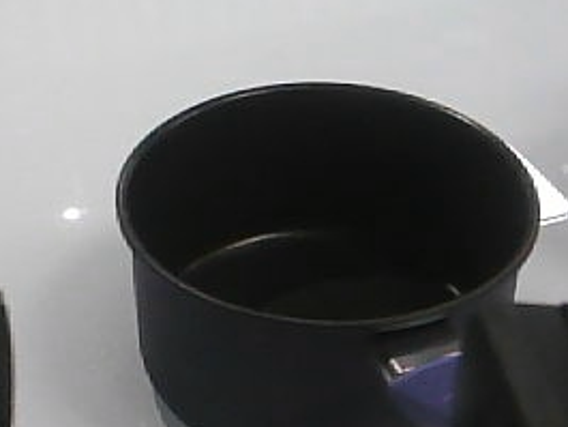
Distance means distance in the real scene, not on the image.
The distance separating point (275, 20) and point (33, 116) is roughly 198 millimeters.
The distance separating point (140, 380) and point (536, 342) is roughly 363 millimeters.
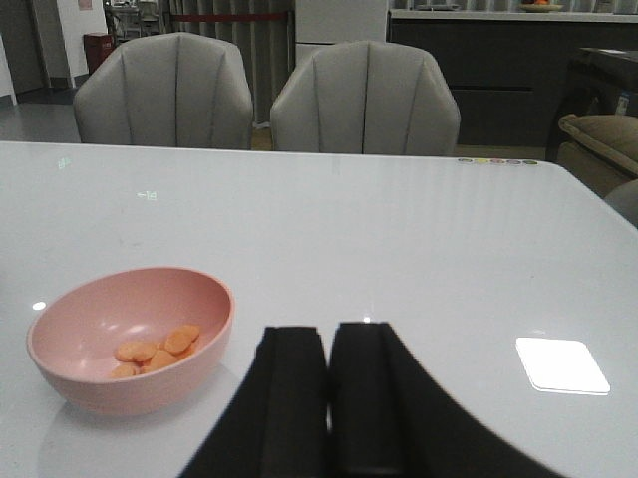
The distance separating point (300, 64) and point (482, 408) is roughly 1061 millimeters.
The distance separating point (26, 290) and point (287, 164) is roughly 457 millimeters.
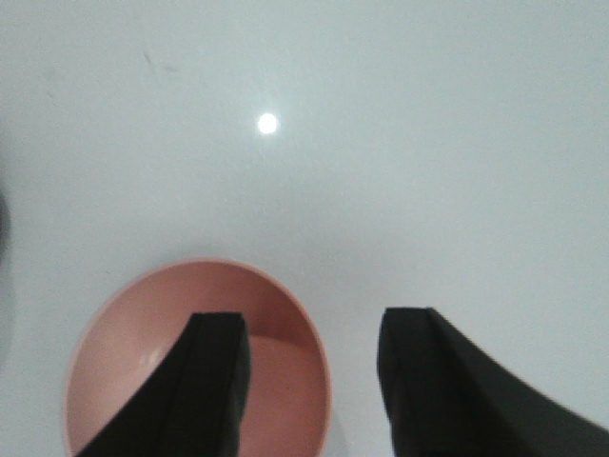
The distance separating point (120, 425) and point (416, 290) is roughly 245 millimeters.
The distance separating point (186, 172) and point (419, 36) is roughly 202 millimeters.
